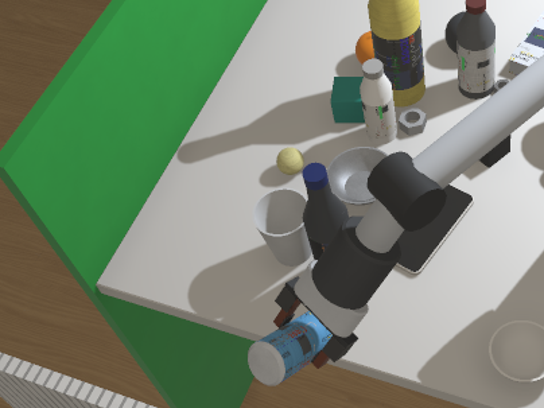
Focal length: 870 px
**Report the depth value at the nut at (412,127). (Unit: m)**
1.35

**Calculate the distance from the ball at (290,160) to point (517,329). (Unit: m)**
0.43

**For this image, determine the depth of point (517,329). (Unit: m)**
1.12

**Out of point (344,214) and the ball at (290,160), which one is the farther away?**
ball at (290,160)

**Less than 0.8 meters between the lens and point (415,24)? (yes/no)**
No.

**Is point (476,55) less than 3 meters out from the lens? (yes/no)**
Yes.

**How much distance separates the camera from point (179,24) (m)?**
1.36

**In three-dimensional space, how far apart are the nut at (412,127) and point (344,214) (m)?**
0.29

